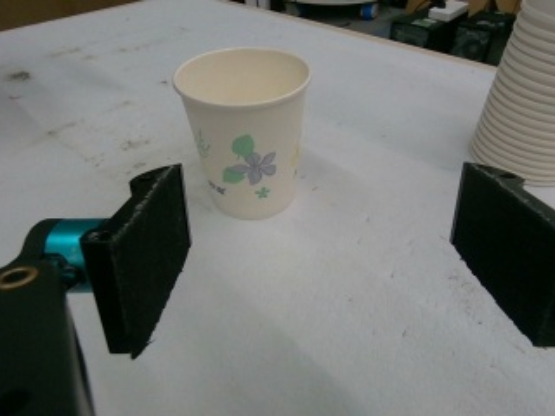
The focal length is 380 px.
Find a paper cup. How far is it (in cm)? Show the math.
Location: (238, 85)
Edge pixels: (241, 49), (241, 217)
Span in the image = 217 - 49 = 168 px
Physical span ≈ 9.8 cm
Distance = focal length · physical span / span in the image = 380 · 9.8 / 168 = 22.2 cm
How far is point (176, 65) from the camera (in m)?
0.411
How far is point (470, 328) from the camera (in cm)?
17.2
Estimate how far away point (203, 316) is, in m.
0.178
